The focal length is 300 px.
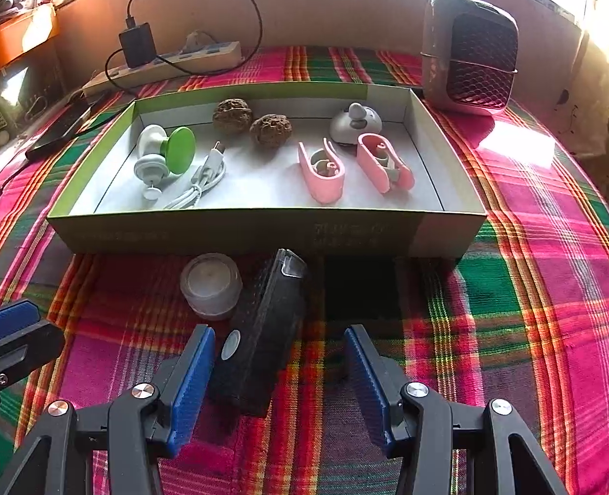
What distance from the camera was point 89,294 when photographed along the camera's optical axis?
13.7cm

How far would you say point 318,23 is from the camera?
15.59 inches

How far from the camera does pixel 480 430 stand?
0.061 m

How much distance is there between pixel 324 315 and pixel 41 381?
0.514 feet

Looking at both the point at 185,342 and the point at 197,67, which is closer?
the point at 185,342

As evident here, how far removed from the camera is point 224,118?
206 millimetres

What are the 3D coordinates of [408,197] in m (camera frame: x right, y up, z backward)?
(0.067, 0.031, -0.182)

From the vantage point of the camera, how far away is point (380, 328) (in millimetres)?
130

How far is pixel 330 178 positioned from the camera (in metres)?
0.165

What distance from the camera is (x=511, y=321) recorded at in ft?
0.425

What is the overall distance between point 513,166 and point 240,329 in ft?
0.864

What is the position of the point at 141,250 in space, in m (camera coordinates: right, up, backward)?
(-0.089, -0.001, -0.149)

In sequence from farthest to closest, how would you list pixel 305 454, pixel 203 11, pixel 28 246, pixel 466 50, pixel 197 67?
pixel 203 11
pixel 197 67
pixel 466 50
pixel 28 246
pixel 305 454

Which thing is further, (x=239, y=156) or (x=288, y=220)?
(x=239, y=156)

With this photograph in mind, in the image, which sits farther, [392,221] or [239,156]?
[239,156]

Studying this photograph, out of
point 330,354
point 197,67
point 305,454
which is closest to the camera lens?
point 305,454

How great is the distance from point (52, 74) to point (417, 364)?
70.0 cm

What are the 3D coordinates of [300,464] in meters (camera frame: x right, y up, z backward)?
(0.000, -0.083, -0.094)

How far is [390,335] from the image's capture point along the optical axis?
5.05 inches

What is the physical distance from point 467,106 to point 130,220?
31.8 cm

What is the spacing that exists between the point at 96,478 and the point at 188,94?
10.57 inches

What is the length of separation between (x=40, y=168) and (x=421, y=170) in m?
0.369

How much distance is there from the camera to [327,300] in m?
0.139
